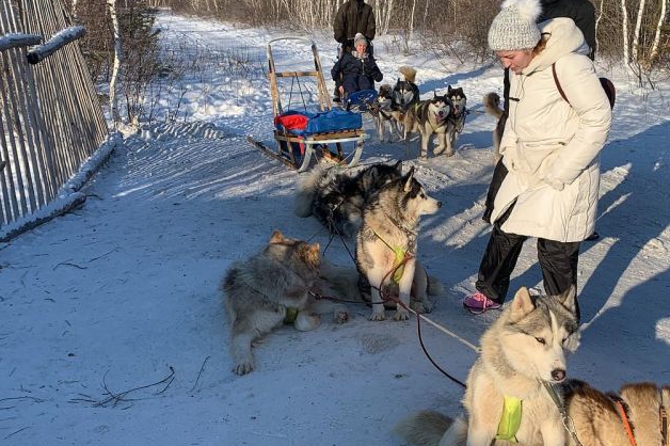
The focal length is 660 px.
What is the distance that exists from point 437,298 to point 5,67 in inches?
172

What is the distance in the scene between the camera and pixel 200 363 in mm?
3800

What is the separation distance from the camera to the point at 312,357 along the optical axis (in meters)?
3.69

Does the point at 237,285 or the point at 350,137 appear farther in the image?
the point at 350,137

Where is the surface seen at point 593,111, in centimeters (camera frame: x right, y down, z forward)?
(134, -58, 335)

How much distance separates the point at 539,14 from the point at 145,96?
11429 mm

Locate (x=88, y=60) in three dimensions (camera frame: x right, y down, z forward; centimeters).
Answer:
(-430, -284, 1218)

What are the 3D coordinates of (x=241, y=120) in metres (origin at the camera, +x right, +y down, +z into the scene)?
(-1.68, -1.87, 12.39)

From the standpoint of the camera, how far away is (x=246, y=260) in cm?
445

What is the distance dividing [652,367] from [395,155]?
556 centimetres

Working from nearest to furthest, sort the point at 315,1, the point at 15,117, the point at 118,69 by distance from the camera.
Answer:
the point at 15,117 < the point at 118,69 < the point at 315,1

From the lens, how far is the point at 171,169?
7.94 m

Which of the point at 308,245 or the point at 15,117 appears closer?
the point at 308,245

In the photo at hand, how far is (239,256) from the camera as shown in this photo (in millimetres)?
5248

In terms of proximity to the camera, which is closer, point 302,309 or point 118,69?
point 302,309

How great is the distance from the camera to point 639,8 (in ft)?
45.3

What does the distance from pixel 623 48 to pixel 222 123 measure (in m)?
9.05

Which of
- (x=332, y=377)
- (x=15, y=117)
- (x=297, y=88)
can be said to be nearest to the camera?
(x=332, y=377)

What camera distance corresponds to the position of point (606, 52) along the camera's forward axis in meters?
15.8

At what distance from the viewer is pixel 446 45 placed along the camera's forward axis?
65.8 ft

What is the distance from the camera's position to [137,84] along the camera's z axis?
460 inches

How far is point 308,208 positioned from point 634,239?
2.99 m

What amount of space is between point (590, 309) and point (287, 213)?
2.89 m
